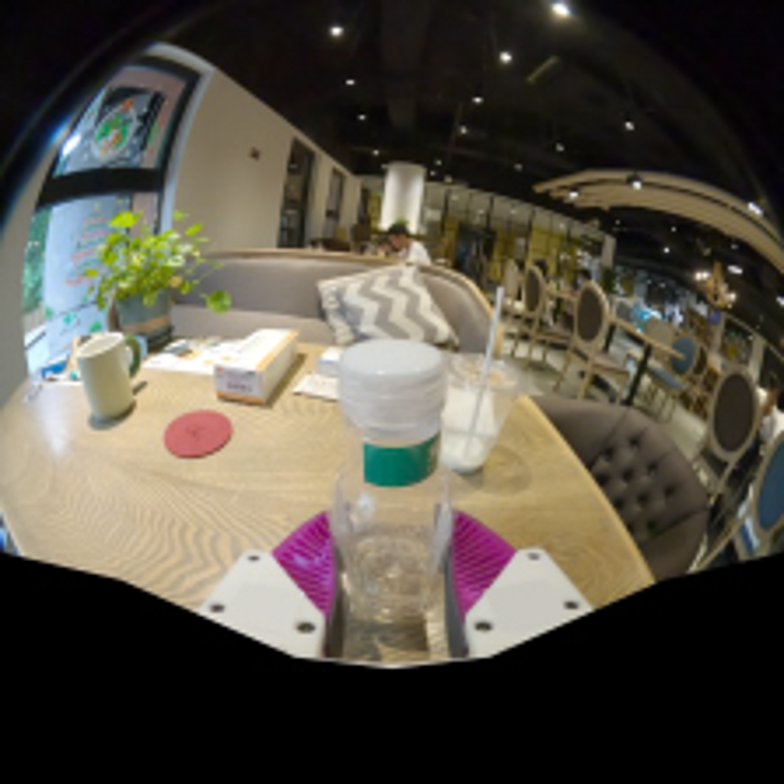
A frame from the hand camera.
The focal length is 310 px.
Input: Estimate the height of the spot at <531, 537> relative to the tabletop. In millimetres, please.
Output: 0
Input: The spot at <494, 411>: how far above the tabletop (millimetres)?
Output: 78
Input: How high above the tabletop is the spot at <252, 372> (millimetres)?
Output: 46
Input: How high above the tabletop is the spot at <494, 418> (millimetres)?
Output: 71
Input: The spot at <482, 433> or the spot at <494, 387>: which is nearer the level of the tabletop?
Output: spot at <482, 433>
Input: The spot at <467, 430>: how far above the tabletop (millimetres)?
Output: 53
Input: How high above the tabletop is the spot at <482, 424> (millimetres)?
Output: 62
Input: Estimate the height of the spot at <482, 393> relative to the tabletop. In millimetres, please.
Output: 96
